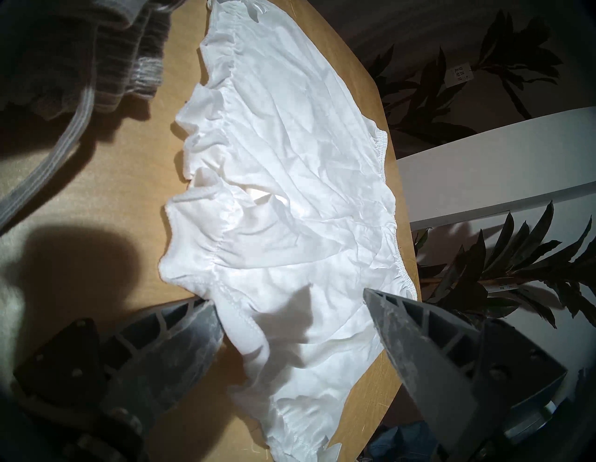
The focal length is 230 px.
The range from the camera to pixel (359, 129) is 293 mm.
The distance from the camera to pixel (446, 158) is 613 mm.
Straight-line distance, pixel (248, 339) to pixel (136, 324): 60 mm.
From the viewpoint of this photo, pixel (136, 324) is 68 mm away.
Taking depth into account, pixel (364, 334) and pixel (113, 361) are 194 mm apart.
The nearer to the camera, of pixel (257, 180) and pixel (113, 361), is pixel (113, 361).
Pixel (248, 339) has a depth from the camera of 114 mm.
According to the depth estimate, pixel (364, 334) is 199 mm from the camera.
